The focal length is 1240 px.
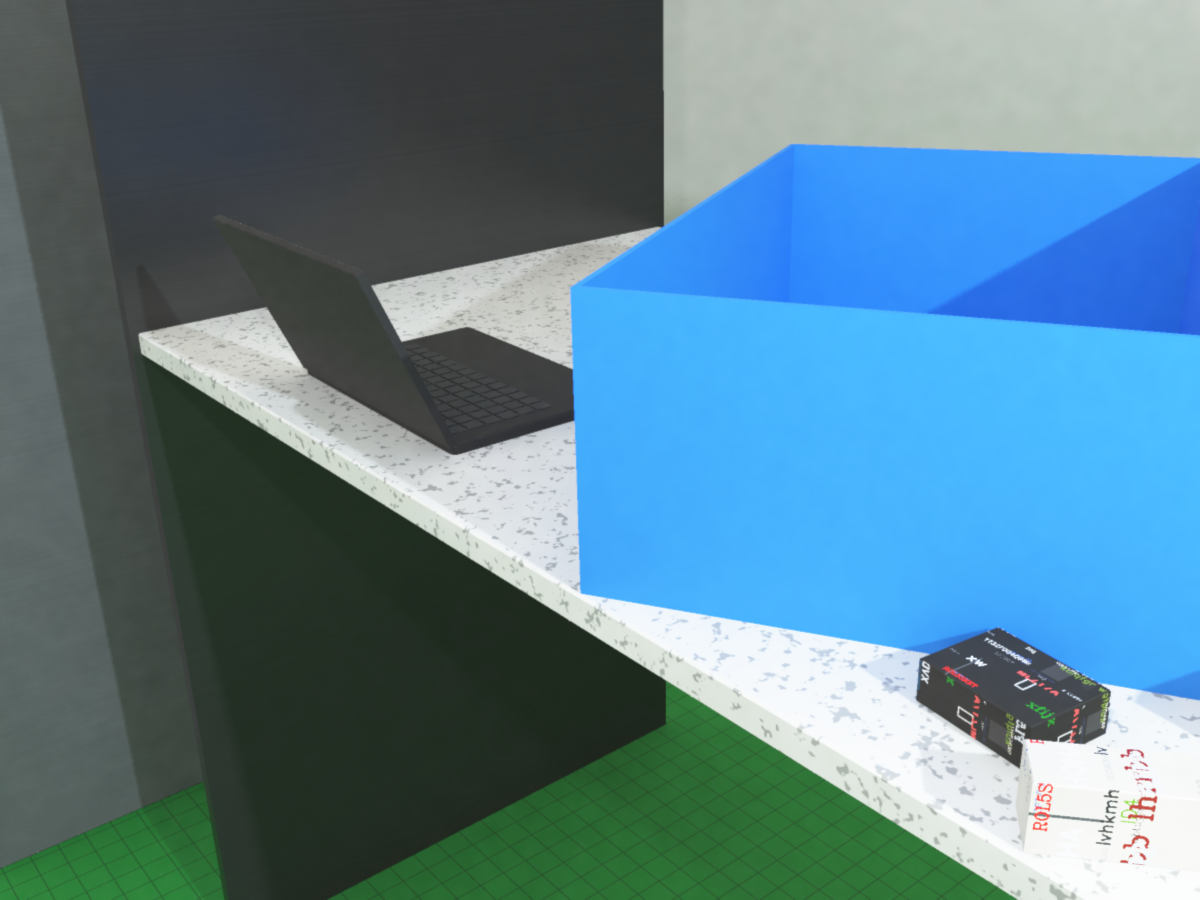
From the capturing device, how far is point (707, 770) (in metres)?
2.194

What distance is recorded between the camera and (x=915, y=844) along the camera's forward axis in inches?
78.88

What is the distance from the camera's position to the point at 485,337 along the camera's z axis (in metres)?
1.391

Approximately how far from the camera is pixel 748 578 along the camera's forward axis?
812 mm

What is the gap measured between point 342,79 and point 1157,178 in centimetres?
95.4

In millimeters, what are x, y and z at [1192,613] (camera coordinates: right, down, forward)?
(341, 94, 713)

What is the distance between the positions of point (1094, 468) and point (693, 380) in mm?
240

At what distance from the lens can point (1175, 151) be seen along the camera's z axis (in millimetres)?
3085

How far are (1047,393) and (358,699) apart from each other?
1.363m

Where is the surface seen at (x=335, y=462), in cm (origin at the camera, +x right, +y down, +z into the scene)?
(-24.1, 1.1, 112.8)

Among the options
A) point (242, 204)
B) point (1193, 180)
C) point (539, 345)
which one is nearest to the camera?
point (1193, 180)

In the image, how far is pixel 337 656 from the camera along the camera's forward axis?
179.9cm

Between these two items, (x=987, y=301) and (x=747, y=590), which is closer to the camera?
(x=747, y=590)

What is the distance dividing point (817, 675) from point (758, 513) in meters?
0.108

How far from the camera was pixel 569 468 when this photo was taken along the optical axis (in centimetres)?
107.2

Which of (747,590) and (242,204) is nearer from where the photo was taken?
(747,590)

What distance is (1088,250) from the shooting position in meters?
1.223
